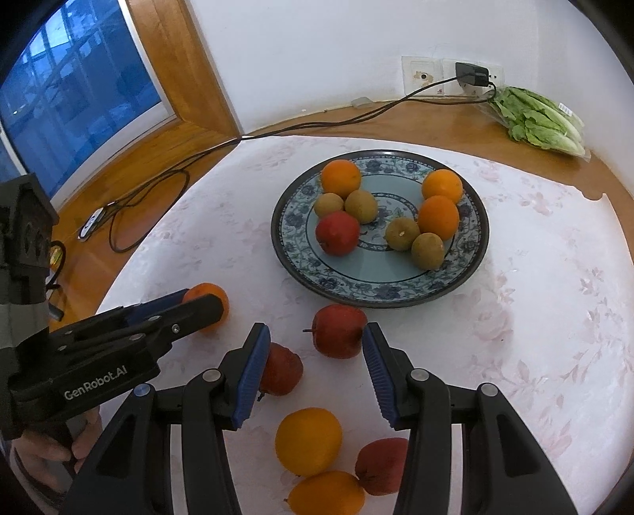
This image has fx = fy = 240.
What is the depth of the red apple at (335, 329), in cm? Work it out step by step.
Actual span ≈ 3.0 cm
Endpoints: (329, 357), (341, 305)
Span in the image = √((341 - 329)² + (357 - 305)²) = 53 px
Distance = focal length · actual span / span in the image = 240 · 3.0 / 53 = 13.6 cm
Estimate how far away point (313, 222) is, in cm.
20.7
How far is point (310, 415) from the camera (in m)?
0.106
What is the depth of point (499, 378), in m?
0.109
